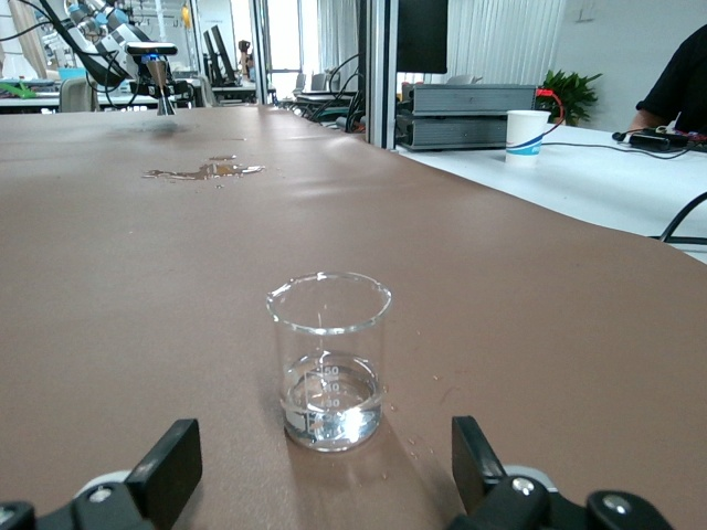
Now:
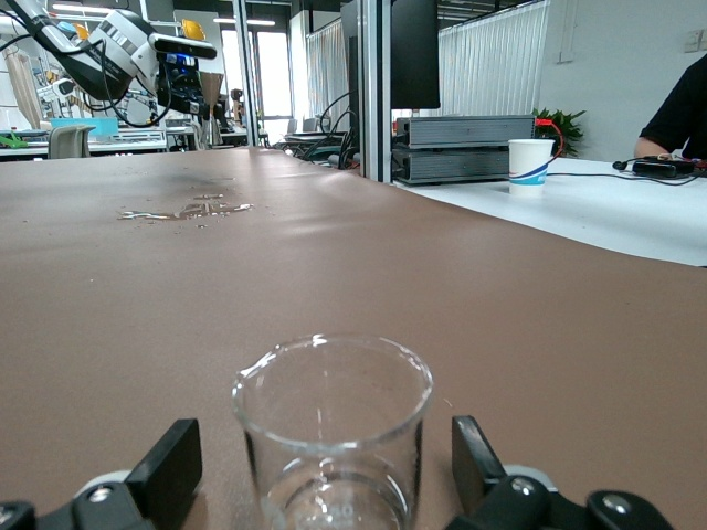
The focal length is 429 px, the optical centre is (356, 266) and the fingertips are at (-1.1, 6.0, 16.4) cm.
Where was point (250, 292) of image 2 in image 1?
[265, 245]
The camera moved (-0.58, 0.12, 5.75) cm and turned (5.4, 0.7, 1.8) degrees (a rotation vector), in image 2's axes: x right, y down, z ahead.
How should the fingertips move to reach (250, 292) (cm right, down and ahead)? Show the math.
Match in image 1: (265, 245)
Lens distortion: small
With the camera's turn undone = (265, 245) rotated by (-5.4, -0.7, -1.8) degrees = (260, 288)
Disparity in x = 260 - 250 = 10 px
Pixels from centre = 260 - 356 = -96 px
Depth = (focal length * move right - pixels from centre * move ahead) / disparity = (429 * (-0.58) - (-96) * 5.75) / 10 = (-248.82 - (-552)) / 10 = 303.18 / 10 = 30.3 cm
Right of the camera = (x - centre x) * depth / focal length = (250 - 356) * 30.3 / 429 = -7.5 cm
Down from the camera = (y - centre y) * depth / focal length = (292 - 266) * 30.3 / 429 = 1.8 cm
From the fingertips = (right, down, depth) - fingertips = (-7.5, 1.8, 30.3) - (-1.1, 6.0, 16.4) = (-6.4, -4.2, 13.9) cm
Between the fingers? no
